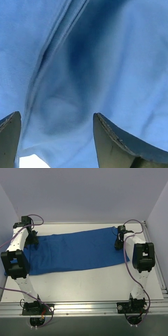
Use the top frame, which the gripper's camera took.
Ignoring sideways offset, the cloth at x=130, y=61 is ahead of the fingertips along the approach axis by 6.7 centimeters.
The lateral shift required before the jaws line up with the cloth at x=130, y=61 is 6.9 centimeters right.
